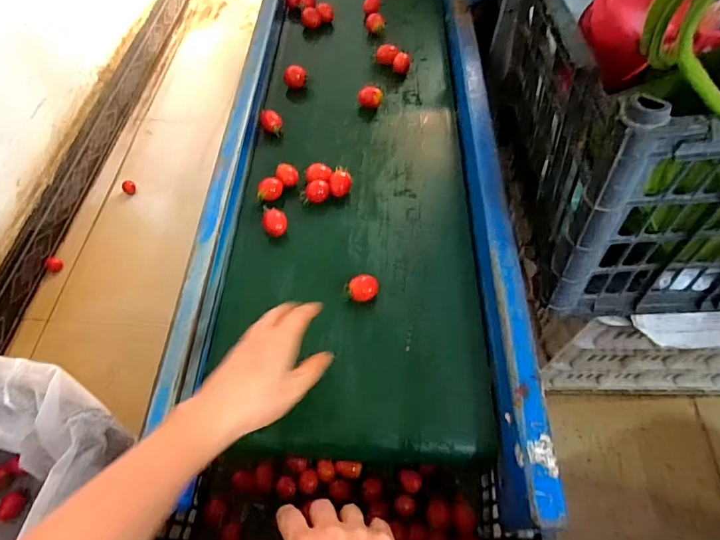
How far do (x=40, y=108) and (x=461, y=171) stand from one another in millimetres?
849

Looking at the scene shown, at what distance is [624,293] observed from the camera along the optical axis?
0.540m

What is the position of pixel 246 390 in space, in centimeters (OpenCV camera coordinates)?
(-8.4, 8.9, 32.6)

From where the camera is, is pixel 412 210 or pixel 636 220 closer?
pixel 636 220

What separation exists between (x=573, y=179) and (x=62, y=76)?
1.034m

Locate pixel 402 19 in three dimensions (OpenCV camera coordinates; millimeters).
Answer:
(76, -453, 812)

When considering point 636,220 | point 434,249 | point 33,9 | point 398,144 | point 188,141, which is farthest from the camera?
point 188,141

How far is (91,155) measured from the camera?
1013 mm

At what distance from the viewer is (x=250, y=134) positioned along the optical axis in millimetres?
627

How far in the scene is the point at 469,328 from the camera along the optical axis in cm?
50.5

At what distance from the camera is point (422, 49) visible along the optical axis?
77.1 cm

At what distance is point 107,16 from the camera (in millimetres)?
1079

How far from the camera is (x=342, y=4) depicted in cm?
86.0

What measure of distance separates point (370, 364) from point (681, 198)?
320 mm

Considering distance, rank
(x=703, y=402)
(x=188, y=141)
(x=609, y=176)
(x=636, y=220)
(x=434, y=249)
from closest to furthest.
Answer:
1. (x=609, y=176)
2. (x=636, y=220)
3. (x=434, y=249)
4. (x=703, y=402)
5. (x=188, y=141)

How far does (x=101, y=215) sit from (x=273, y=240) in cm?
61.6

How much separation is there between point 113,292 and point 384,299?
0.617m

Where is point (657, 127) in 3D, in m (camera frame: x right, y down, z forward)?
(0.211, -0.101, 0.331)

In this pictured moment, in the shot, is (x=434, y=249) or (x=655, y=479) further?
(x=655, y=479)

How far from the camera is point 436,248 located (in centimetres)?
56.6

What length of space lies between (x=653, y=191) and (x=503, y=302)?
160 millimetres

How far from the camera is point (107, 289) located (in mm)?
866
